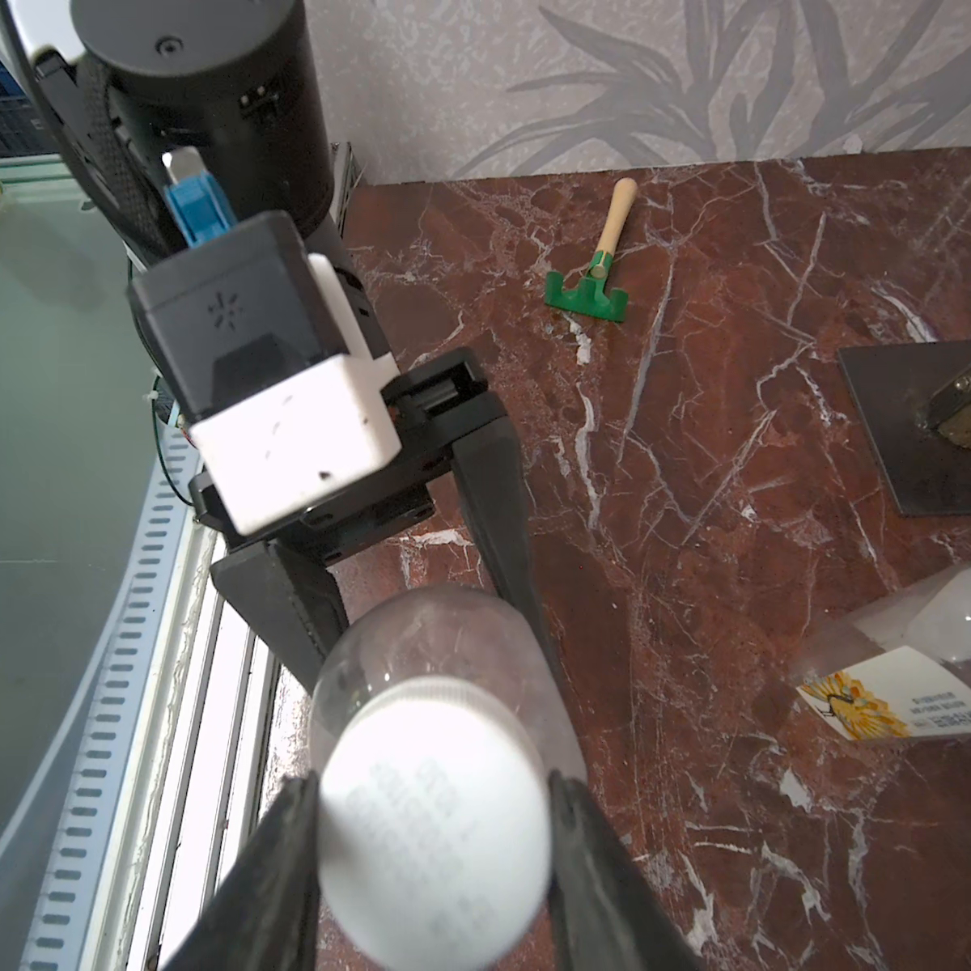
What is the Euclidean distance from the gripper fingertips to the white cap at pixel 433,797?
Looks like 0.8 centimetres.

